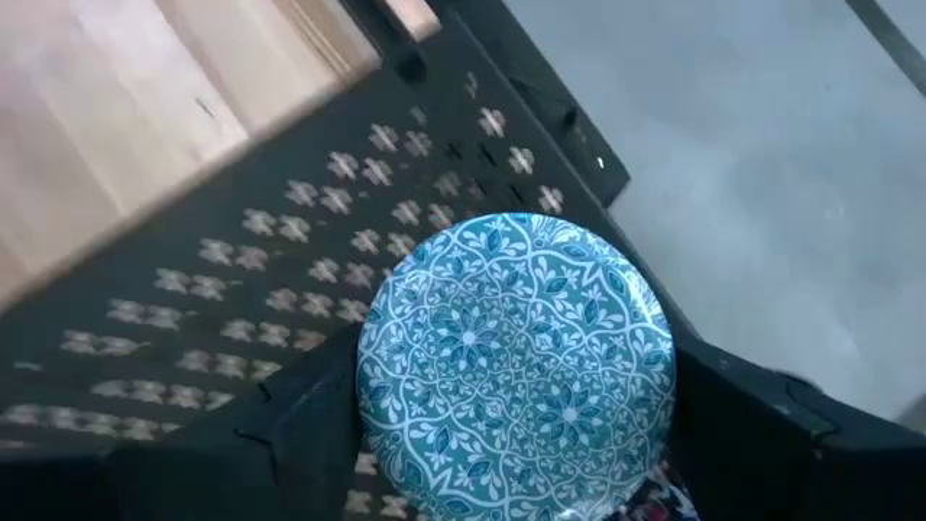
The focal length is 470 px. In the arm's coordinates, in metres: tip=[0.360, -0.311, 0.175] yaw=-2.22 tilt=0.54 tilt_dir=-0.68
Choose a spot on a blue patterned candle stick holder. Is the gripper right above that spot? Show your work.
Blue patterned candle stick holder: at (514, 362)
Spot straight below the gripper: (515, 342)
Gap right in the image ≈ -0.003 m
Gap up in the image ≈ -0.003 m
Image right, in the arm's axes = (cos(yaw), sin(yaw)) = (cos(-2.22), sin(-2.22)) = (-0.605, -0.797)
Image up, in the arm's axes = (-sin(yaw), cos(yaw)) = (0.797, -0.605)
Move = gap right * image right + gap up * image up = -0.003 * (-0.605, -0.797) + (-0.003) * (0.797, -0.605) = (-0.001, 0.004) m
Goal = tip + move = (0.360, -0.311) + (-0.001, 0.004) = (0.359, -0.307) m
Distance to move = sqrt((-0.001)^2 + 0.004^2) = 0.004 m
Lined up (within 0.02 m)? 0.004 < 0.02, so yes
